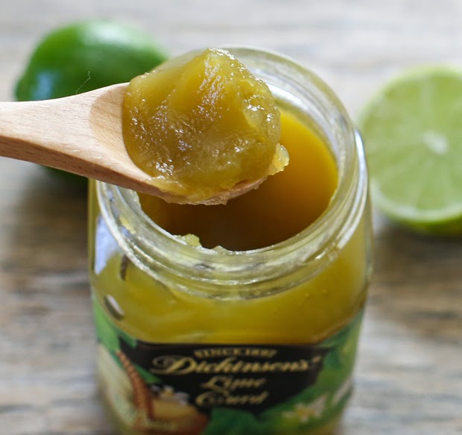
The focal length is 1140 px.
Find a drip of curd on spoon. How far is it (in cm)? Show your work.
Location: (203, 127)
Edges: (125, 95), (286, 163)
Apparent size = √((286 - 125)² + (163 - 95)²) = 175 px
True size ≈ 4.2 cm
Depth = focal length × true size / apparent size = 1140 × 4.2 / 175 = 27.4 cm
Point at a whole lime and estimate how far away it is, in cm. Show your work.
Location: (86, 60)
Edges: (15, 87), (152, 38)
Apparent size = √((152 - 15)² + (87 - 38)²) = 145 px
True size ≈ 4.7 cm
Depth = focal length × true size / apparent size = 1140 × 4.7 / 145 = 37.0 cm
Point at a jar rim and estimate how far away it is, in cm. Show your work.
Location: (269, 255)
Edges: (139, 266), (358, 136)
Apparent size = √((358 - 139)² + (266 - 136)²) = 255 px
True size ≈ 6.4 cm
Depth = focal length × true size / apparent size = 1140 × 6.4 / 255 = 28.6 cm
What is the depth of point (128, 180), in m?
0.269
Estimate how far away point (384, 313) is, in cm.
37.6
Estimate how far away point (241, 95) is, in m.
0.274
